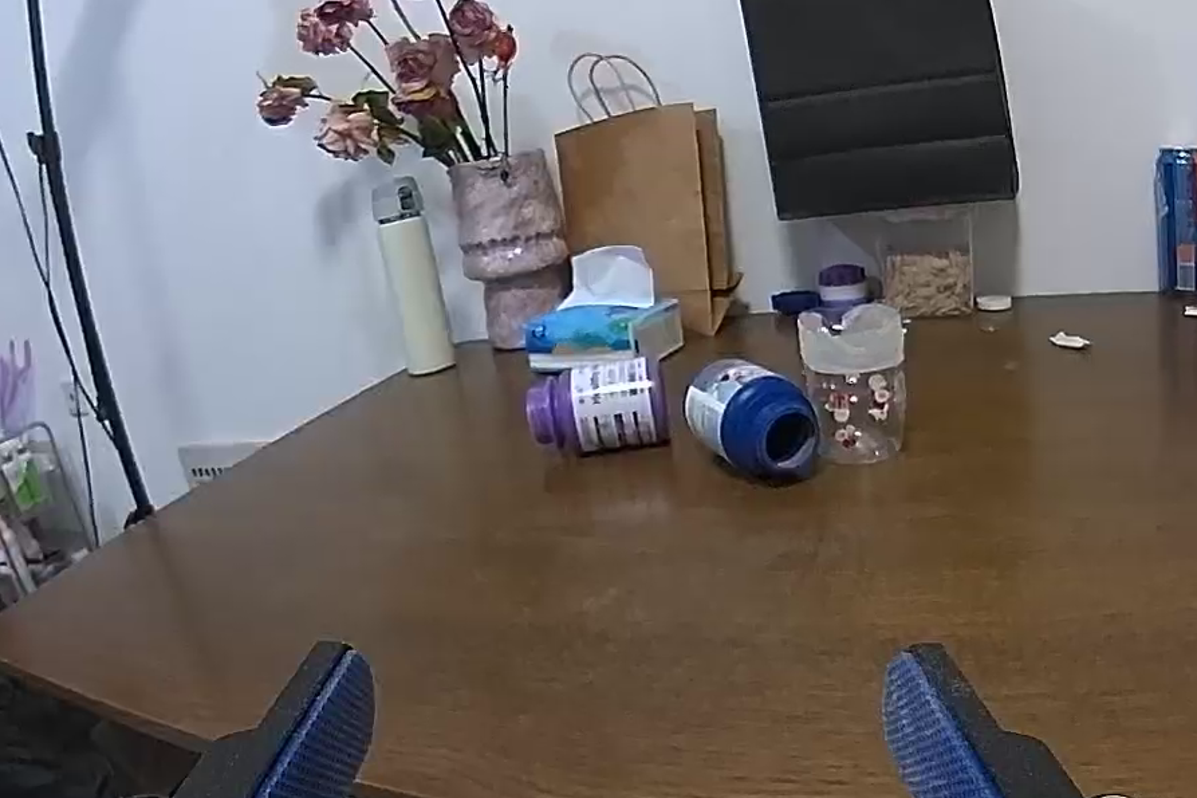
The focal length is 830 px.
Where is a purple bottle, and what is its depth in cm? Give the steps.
Pixel: (607, 404)
Edge pixels: (527, 416), (665, 398)
Size in pixels = √((665 − 527)² + (416 − 398)²) = 139 px
Actual size ≈ 10.1 cm
Distance = focal length × actual size / size in pixels = 830 × 10.1 / 139 = 60.3 cm
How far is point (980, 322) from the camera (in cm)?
78.8
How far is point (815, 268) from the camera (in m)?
0.956
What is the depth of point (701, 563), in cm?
42.8
